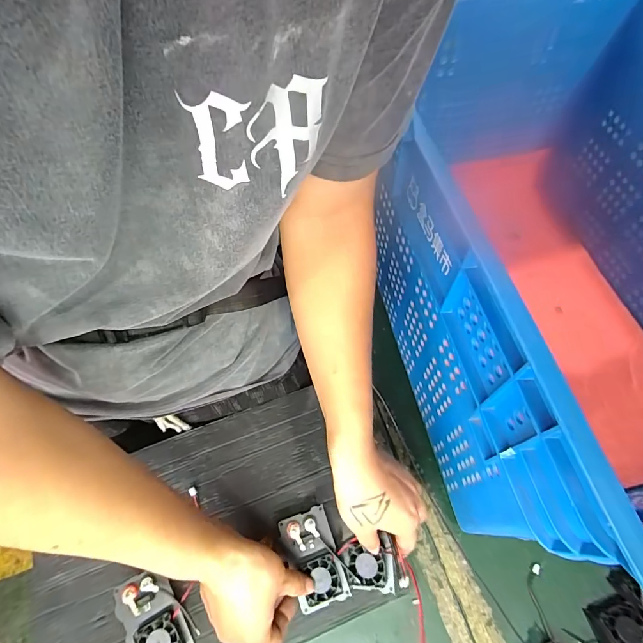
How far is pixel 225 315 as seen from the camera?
356 millimetres

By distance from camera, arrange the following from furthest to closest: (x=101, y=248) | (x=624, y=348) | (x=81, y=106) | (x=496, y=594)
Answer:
(x=624, y=348) → (x=496, y=594) → (x=101, y=248) → (x=81, y=106)

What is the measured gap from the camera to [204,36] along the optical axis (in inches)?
6.06

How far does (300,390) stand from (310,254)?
0.250m

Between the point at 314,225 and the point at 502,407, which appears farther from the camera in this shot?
the point at 314,225

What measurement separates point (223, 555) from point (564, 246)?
68.8 centimetres

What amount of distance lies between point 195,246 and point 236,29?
12.0 centimetres

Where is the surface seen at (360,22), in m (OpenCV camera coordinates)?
(0.018, -0.135, 0.171)

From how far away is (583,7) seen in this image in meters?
0.474

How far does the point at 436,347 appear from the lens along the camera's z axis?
1.283ft

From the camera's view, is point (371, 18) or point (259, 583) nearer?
point (371, 18)

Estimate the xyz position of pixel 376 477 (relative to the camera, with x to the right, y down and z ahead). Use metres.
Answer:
(0.052, 0.147, 0.356)

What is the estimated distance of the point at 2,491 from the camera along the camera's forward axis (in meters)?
0.220

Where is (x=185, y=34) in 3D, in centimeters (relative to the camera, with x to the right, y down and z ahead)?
(-5.6, -11.9, 15.6)

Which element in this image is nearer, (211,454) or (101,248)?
(101,248)

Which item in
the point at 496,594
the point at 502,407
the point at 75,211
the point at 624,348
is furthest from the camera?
the point at 624,348

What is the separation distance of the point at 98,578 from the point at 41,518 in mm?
270

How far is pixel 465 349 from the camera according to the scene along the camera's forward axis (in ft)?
1.049

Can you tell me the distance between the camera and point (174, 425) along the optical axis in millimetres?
458

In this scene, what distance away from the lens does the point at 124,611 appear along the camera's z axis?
0.392 m

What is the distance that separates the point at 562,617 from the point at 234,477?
0.393m

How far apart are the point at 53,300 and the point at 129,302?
0.046 m

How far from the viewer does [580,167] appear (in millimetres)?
614
